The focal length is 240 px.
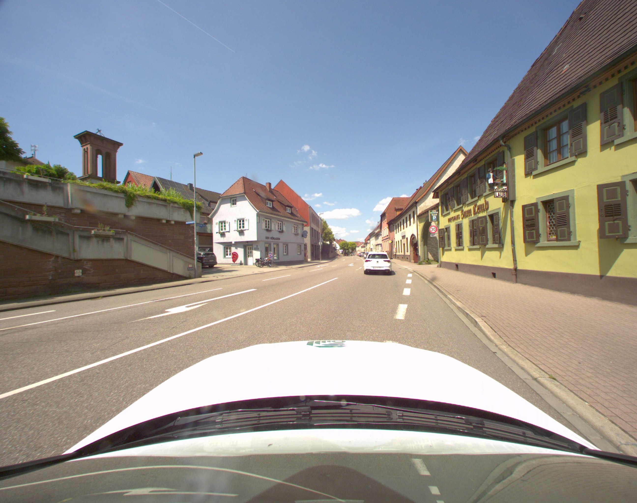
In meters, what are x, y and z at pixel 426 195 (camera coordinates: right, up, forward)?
(10.25, 5.32, 23.72)

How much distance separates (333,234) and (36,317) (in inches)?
2693

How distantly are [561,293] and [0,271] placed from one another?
1909 centimetres

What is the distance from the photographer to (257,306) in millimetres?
6568

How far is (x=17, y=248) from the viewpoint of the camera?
911cm

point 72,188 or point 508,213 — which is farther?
point 72,188

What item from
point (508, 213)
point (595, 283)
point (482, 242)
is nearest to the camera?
point (595, 283)

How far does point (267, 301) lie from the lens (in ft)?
24.4

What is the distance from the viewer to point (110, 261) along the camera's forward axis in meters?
11.7

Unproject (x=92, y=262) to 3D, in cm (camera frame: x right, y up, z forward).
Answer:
(-1077, -59, 1113)

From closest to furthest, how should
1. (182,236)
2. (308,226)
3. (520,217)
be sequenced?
1. (520,217)
2. (182,236)
3. (308,226)

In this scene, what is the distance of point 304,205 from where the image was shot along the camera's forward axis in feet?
137

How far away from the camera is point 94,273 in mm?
11202

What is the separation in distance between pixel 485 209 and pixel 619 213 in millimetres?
5654

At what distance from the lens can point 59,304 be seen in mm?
8644

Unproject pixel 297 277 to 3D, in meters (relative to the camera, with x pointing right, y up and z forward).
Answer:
(-1.56, -1.63, 14.50)

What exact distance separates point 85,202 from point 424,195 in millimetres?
25428

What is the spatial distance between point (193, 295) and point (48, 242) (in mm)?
6602

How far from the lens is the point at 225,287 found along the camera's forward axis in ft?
35.8

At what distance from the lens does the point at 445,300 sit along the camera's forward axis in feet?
24.0

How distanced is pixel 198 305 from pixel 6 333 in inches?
137

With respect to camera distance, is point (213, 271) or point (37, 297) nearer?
point (37, 297)

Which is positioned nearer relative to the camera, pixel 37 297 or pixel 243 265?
pixel 37 297
